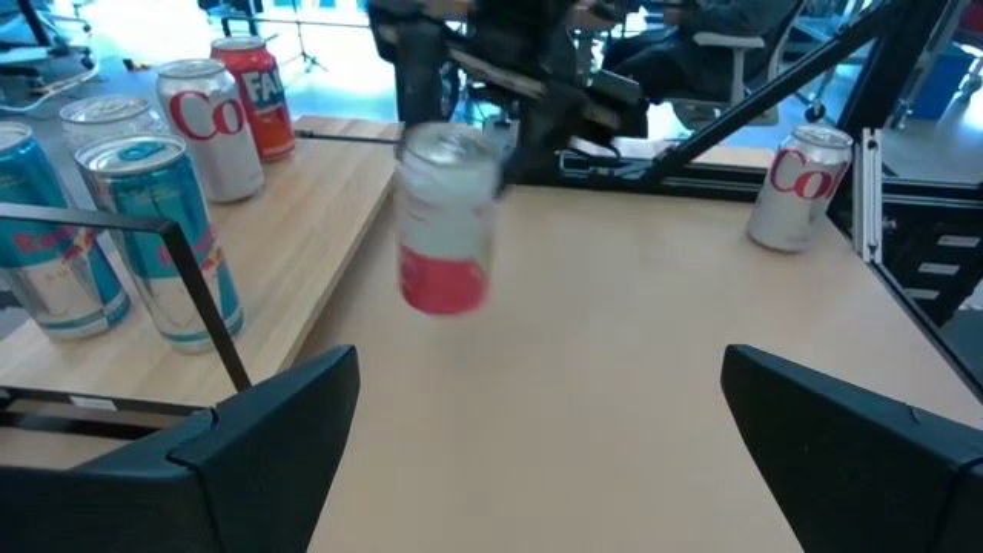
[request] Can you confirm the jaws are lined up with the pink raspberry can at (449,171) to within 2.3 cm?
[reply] No
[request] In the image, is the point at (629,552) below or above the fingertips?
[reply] Below
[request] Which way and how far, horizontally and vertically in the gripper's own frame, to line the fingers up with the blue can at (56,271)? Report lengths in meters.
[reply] 0.291 m left, then 0.045 m down
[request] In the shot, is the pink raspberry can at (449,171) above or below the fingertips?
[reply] Above
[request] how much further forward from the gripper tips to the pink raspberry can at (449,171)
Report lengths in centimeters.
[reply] ~16.0 cm
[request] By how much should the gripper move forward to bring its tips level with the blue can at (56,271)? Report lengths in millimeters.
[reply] ~198 mm
